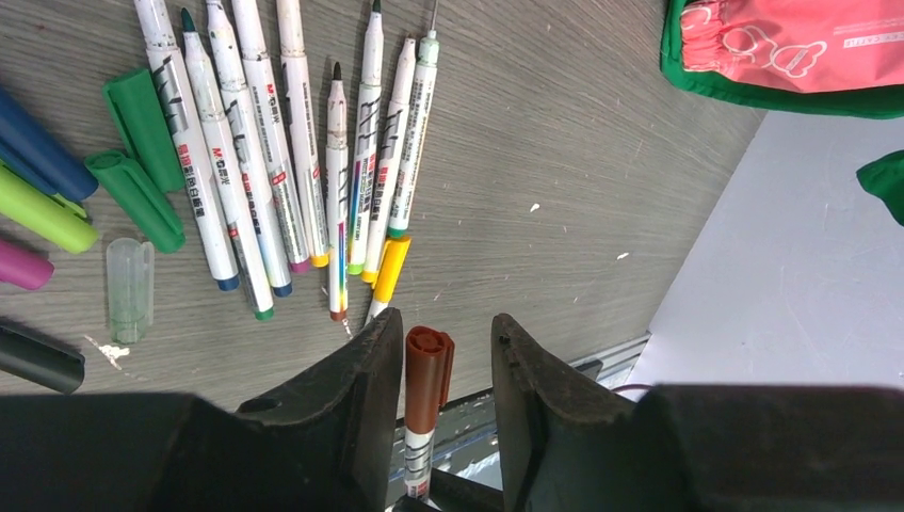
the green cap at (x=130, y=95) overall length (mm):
40
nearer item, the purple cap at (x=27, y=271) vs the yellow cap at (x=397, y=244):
purple cap
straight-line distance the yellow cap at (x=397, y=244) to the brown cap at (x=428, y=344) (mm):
138
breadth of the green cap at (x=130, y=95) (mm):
15
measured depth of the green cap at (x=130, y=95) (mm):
145
